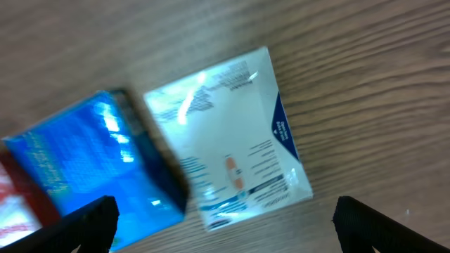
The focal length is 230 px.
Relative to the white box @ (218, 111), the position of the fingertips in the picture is lower.
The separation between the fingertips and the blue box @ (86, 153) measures 0.115 m.
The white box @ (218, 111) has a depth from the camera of 0.144 m.
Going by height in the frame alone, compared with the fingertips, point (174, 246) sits lower.
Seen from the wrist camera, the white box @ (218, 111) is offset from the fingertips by 0.003 m to the left.
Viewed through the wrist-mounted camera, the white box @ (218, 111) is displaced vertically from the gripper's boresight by 0.020 m up.
